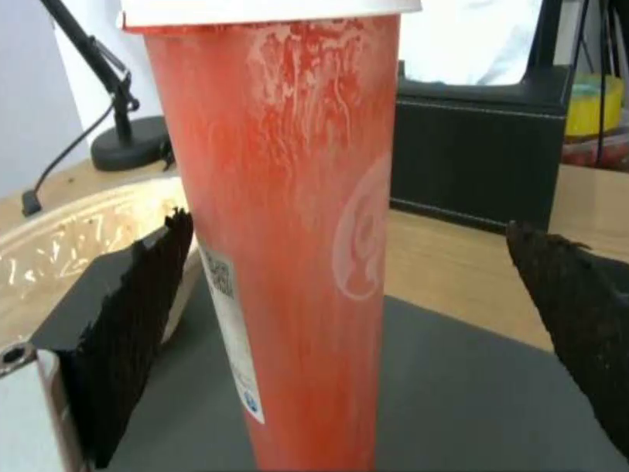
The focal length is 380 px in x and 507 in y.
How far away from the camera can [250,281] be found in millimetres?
112

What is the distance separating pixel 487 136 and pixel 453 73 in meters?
0.086

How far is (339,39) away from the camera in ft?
0.265

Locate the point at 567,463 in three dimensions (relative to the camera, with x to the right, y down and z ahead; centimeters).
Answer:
(12.9, 8.7, 18.9)

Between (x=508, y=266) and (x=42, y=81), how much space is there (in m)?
1.075

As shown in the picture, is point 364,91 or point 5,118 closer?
point 364,91

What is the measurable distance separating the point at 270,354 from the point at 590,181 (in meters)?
0.419

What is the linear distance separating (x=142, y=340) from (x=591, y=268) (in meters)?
0.109

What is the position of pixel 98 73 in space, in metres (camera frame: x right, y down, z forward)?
(-0.344, -0.195, 0.591)

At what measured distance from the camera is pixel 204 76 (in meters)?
0.086

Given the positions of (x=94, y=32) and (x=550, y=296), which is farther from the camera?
(x=94, y=32)

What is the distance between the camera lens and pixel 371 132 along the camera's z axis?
9.8 cm

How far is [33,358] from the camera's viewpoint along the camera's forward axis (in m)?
0.065

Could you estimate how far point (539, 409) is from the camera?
0.210m

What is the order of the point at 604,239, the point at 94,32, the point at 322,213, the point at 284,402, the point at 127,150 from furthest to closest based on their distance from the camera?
the point at 94,32
the point at 127,150
the point at 604,239
the point at 284,402
the point at 322,213

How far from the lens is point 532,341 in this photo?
246 mm

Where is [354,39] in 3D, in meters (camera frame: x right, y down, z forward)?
(0.009, -0.033, 0.082)

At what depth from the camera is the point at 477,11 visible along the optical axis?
36.8 cm

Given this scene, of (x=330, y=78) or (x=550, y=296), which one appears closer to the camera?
(x=330, y=78)

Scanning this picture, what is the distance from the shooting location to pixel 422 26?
393 millimetres

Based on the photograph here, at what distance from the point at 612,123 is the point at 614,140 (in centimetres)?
3.0

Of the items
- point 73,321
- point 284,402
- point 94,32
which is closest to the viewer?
point 73,321
